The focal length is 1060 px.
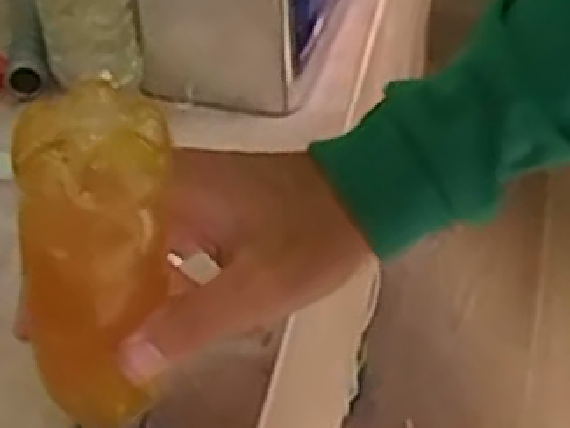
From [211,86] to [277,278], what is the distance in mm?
265

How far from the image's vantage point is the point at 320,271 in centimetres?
39.8

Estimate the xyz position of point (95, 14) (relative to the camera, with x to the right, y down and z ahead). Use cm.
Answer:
(-11.4, -11.9, 62.4)

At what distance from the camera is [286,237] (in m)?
0.396

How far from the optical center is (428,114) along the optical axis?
0.401 meters

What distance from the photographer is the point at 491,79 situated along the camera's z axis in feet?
1.283

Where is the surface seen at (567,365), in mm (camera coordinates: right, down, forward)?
(324, 174, 1262)

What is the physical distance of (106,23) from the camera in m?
0.625

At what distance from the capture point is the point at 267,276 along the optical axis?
392mm

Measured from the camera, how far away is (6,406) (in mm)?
481

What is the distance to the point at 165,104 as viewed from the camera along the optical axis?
0.637 metres

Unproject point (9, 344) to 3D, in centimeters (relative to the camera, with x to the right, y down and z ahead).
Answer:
(-13.4, 6.3, 51.1)

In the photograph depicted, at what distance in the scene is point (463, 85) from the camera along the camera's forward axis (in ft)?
1.303

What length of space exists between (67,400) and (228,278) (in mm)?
85
